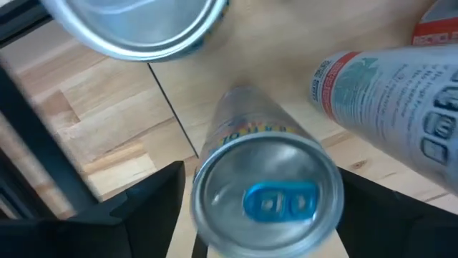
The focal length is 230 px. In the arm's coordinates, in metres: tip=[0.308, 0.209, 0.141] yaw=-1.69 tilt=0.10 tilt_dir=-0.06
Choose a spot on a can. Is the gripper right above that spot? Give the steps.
Can: at (268, 196)
Going straight down, the gripper lands at: (252, 172)
Offset right in the image ~ 0.002 m
Offset up in the image ~ 0.007 m, ignoring height (the point only appears below the landing spot because of the viewpoint)
Image right, in the arm's axes = (cos(yaw), sin(yaw)) = (cos(-1.69), sin(-1.69)) = (-0.119, -0.993)
Image up, in the arm's axes = (-sin(yaw), cos(yaw)) = (0.993, -0.119)
Move = offset right * image right + offset up * image up = 0.002 * (-0.119, -0.993) + 0.007 * (0.993, -0.119) = (0.007, -0.003) m
Goal = tip + move = (0.308, 0.209) + (0.007, -0.003) = (0.315, 0.206) m
Distance to move = sqrt(0.007**2 + (-0.003)**2) = 0.008 m
Lined up (within 0.02 m)? 0.008 < 0.02, so yes
